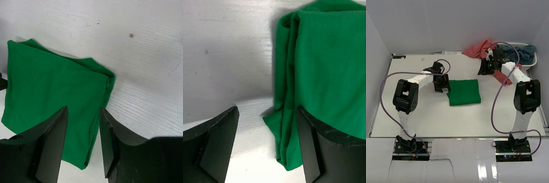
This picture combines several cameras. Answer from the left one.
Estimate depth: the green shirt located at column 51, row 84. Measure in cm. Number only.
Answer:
27.1
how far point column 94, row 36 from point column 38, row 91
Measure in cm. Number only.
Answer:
14.7
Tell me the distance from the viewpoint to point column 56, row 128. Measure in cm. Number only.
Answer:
10.0
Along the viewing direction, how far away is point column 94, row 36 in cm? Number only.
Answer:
23.9
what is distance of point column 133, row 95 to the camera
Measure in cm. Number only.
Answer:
23.3
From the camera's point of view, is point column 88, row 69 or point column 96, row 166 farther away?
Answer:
point column 96, row 166
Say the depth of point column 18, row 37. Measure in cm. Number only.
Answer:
30.3
